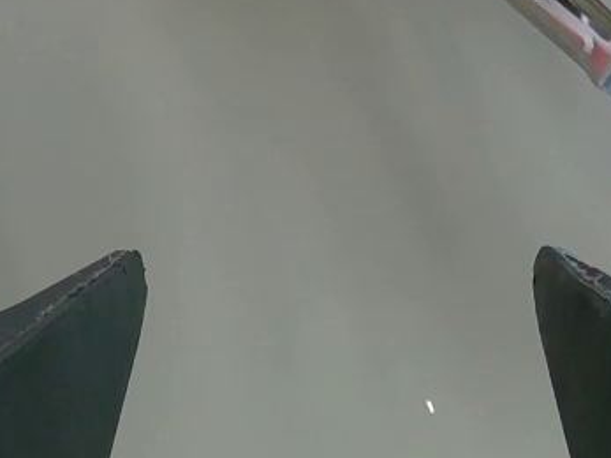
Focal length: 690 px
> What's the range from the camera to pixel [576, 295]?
Approximately 0.120 meters.
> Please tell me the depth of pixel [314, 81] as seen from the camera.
Approximately 0.442 meters.
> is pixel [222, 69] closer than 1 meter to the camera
Yes.
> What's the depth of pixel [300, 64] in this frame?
Approximately 0.441 meters.
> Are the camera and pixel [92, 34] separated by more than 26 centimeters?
Yes.
